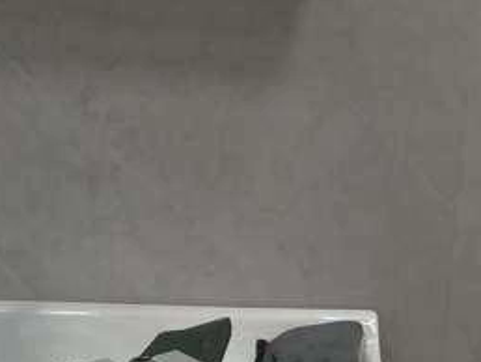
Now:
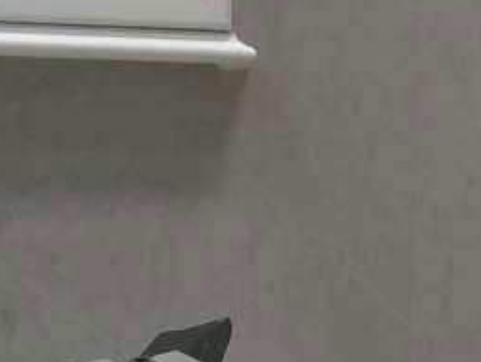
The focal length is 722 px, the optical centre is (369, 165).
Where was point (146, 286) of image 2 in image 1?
[215, 161]
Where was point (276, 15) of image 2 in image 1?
out of view
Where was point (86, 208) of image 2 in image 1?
[163, 86]
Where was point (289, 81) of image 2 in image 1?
out of view
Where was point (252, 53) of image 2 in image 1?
out of view
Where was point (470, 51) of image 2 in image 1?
out of view
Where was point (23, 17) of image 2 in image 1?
out of view
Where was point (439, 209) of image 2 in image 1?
out of view
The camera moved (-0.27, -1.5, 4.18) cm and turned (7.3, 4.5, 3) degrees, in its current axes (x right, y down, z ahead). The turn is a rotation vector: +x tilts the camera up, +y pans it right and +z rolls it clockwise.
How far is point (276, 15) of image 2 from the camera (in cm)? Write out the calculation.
Same point in image 1: out of view, so can't triangulate
Estimated depth ~ 65.3 cm
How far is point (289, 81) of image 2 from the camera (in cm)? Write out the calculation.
Same point in image 1: out of view, so can't triangulate
Estimated depth ~ 66.0 cm
